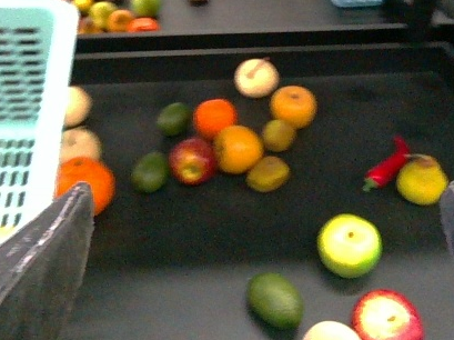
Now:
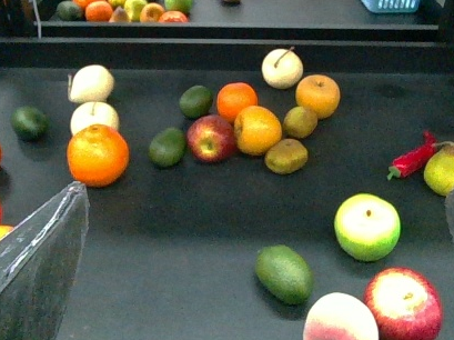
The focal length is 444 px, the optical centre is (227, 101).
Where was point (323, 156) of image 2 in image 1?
[301, 169]
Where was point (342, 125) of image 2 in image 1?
[317, 133]
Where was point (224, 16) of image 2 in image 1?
[194, 19]
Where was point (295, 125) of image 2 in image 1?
[274, 139]
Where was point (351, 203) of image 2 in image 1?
[334, 226]
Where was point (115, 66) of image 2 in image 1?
[88, 81]
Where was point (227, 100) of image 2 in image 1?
[205, 118]
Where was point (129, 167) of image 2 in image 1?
[115, 196]
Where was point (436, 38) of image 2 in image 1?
[402, 37]
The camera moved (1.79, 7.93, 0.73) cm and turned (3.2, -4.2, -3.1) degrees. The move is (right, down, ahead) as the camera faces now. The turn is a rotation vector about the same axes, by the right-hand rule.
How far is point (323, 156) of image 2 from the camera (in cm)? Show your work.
Same point in image 1: (301, 169)
Lens distortion: small
With the camera's turn undone = (301, 169) rotated by (-3.2, 4.2, 3.1) degrees = (331, 201)
Shift in y = 201 - 156 = 45 px
Pixels from centre = 201 - 101 = 100 px
Depth = (focal length * move down - pixels from centre * move ahead) / shift = (444 * 7.93 - 100 * 0.73) / 45 = (3520.92 - 73) / 45 = 3447.92 / 45 = 76.6 cm
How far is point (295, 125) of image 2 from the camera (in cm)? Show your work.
Same point in image 1: (274, 139)
Lens distortion: small
With the camera's turn undone = (274, 139) rotated by (-3.2, 4.2, 3.1) degrees = (305, 168)
Shift in y = 168 - 125 = 43 px
Pixels from centre = 168 - 101 = 67 px
Depth = (focal length * move down - pixels from centre * move ahead) / shift = (444 * 7.93 - 67 * 0.73) / 43 = (3520.92 - 48.91) / 43 = 3472.01 / 43 = 80.7 cm
